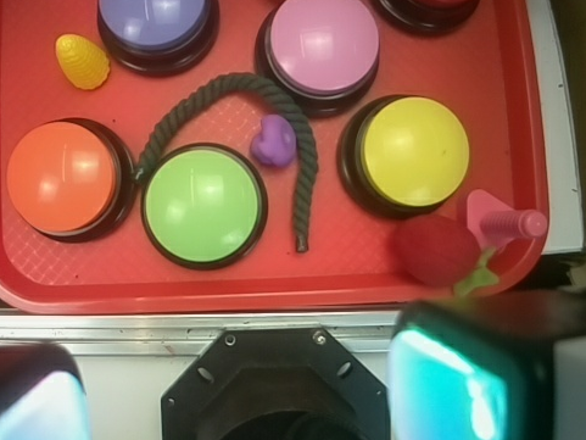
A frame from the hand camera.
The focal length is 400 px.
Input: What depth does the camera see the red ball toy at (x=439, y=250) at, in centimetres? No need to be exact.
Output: 26 cm from the camera.
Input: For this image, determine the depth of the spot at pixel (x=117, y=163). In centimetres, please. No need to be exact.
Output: Depth: 25 cm.
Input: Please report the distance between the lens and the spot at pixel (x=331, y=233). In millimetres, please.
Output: It's roughly 294 mm from the lens.
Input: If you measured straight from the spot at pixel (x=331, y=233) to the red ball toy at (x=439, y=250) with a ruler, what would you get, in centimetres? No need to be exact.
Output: My estimate is 7 cm.
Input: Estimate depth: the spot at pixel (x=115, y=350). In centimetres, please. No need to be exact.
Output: Around 27 cm.
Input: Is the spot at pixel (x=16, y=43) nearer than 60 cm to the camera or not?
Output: yes
